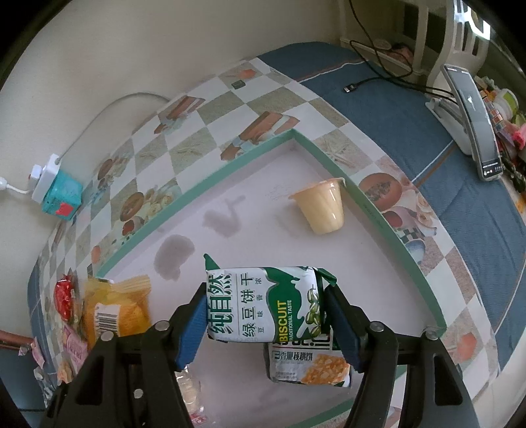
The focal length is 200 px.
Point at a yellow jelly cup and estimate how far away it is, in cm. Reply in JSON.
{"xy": [324, 209], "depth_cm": 14.4}
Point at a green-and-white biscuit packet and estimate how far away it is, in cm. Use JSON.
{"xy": [263, 303], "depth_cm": 9.7}
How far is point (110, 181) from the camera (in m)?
0.274
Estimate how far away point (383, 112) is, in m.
0.199
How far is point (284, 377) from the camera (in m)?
0.115
